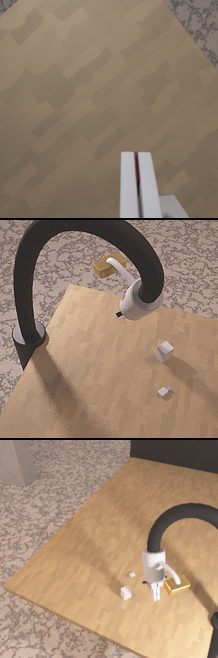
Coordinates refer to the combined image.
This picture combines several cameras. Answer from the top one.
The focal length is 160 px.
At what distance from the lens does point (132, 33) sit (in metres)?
0.21

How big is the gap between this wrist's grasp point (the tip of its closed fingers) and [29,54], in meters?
0.18

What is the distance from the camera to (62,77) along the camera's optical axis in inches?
8.45

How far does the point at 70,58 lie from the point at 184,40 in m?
0.15

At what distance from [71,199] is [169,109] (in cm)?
18.2

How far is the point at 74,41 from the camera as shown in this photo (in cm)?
21.1

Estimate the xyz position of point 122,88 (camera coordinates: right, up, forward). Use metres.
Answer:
(0.018, 0.028, 0.217)

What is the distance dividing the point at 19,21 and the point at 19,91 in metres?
0.09

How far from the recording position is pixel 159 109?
8.63 inches

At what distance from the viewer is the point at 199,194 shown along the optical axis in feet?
0.75

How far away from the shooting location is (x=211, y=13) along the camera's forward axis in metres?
0.89

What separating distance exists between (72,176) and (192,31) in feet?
3.29

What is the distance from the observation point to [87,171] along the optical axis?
22.5 centimetres

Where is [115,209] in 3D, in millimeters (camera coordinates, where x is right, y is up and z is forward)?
(9, -141, 230)

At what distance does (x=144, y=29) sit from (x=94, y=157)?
0.599 feet

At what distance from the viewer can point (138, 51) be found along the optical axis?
0.21m

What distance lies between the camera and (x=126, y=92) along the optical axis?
0.712 ft

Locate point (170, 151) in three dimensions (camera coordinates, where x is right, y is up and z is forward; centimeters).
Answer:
(8.7, -6.0, 22.4)

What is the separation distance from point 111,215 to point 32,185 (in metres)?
0.12
